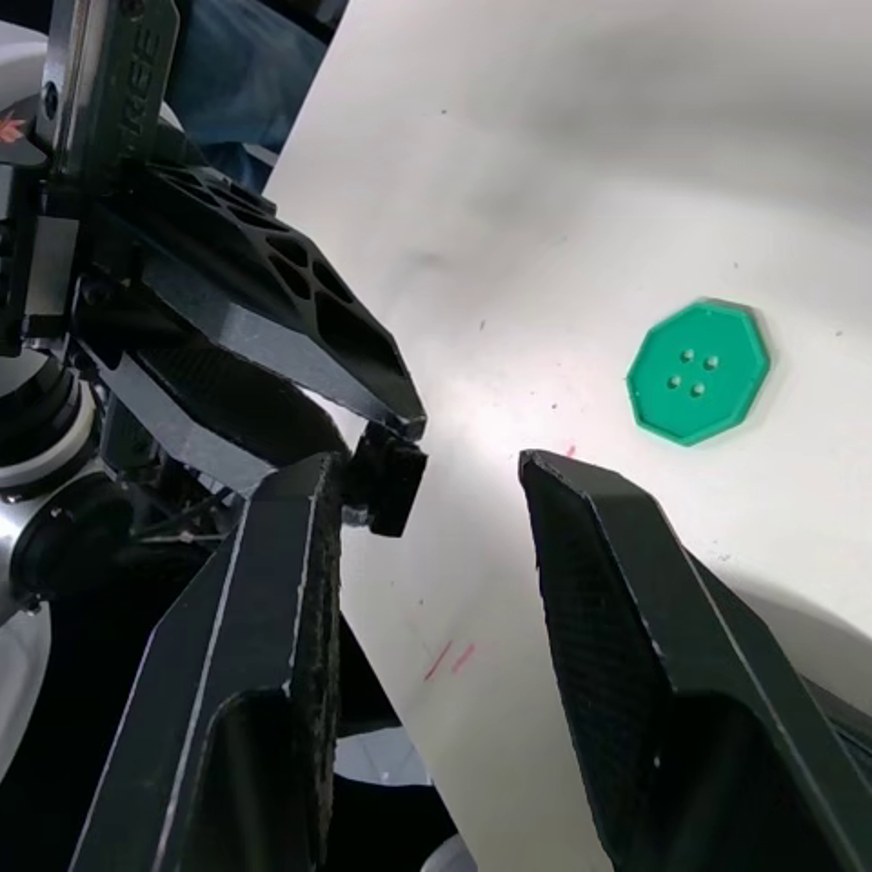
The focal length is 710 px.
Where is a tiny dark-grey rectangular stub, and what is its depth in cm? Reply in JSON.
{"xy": [395, 491], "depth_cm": 10.7}
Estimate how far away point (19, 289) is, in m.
0.136
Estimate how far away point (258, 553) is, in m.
0.070
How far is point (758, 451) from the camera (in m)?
0.201
